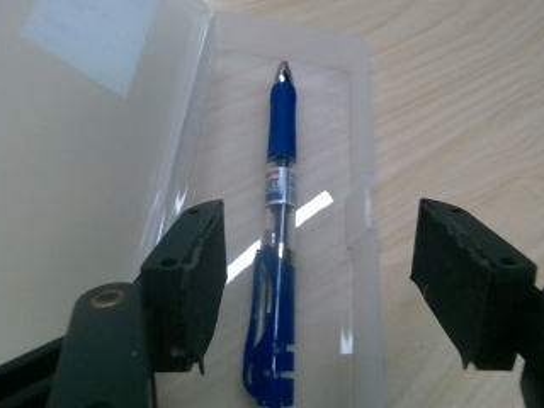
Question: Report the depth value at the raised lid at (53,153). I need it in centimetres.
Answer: 12.5

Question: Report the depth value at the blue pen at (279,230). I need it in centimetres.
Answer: 13.4

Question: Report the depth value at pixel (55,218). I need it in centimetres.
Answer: 13.3

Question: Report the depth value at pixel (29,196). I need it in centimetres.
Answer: 12.8

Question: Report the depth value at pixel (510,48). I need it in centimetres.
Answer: 21.5

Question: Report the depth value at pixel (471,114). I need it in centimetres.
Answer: 18.6

